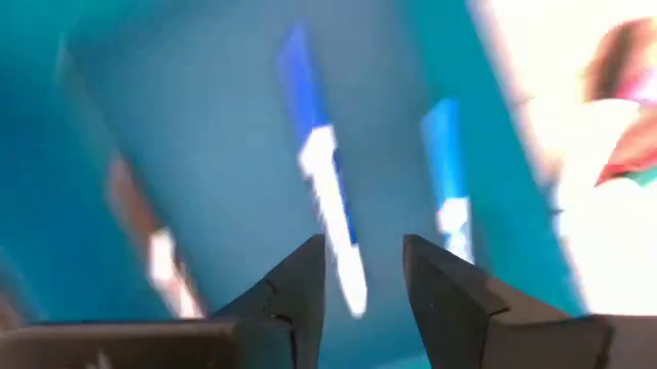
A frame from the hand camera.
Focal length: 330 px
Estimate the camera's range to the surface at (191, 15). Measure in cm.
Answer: About 16 cm.
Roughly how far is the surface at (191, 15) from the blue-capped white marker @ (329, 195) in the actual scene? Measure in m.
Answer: About 0.11 m.
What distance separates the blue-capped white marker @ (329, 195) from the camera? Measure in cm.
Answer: About 18 cm.
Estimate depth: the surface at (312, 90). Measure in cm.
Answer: About 17 cm.
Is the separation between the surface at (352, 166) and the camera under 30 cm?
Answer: Yes.
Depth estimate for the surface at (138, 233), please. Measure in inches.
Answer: About 7 in.
